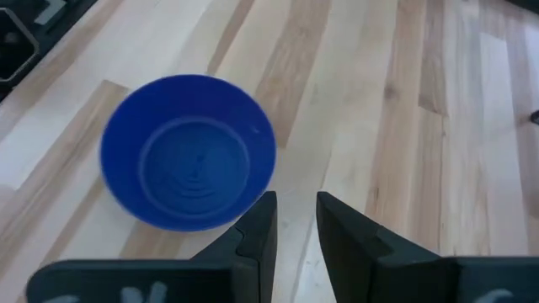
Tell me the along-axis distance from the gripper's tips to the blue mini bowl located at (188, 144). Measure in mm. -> 124 millimeters
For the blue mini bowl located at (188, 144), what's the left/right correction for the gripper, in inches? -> left: 3.2 inches
